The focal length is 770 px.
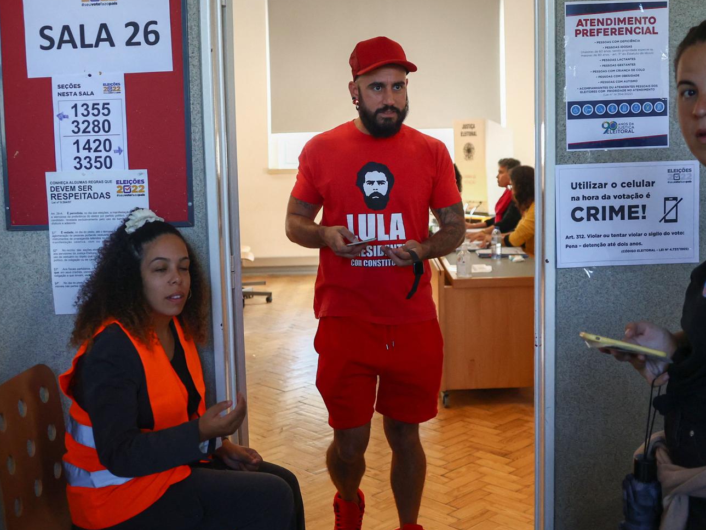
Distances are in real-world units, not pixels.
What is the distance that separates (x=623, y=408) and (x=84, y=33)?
1.95 metres

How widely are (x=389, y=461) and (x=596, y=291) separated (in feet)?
5.81

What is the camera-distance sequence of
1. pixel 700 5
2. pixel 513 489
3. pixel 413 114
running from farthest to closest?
pixel 413 114 > pixel 513 489 > pixel 700 5

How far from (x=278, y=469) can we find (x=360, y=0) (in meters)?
7.12

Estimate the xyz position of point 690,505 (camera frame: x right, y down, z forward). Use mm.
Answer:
(558, 396, 1275)

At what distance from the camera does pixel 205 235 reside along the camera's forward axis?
7.53 ft

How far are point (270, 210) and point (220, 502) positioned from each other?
6.93 metres

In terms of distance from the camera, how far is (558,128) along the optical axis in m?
2.23

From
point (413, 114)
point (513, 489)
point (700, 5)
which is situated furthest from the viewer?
point (413, 114)

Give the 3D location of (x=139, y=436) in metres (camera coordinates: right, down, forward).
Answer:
(-0.49, 0.39, 1.79)

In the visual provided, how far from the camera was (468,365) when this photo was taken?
14.4 ft

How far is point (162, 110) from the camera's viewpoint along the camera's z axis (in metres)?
2.25

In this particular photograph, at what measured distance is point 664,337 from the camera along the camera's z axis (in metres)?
1.45

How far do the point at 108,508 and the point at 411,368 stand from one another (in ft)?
3.25

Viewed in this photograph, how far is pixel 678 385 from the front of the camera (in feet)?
4.19

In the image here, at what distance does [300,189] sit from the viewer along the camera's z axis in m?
2.58

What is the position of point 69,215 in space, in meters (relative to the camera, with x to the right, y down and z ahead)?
(-0.84, -0.15, 2.31)

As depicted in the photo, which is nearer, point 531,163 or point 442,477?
point 442,477

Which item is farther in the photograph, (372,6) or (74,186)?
(372,6)

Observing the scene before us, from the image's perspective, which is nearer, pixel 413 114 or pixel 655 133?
pixel 655 133

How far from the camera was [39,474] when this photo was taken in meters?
2.02

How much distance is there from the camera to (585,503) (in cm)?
236

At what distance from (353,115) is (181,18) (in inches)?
254
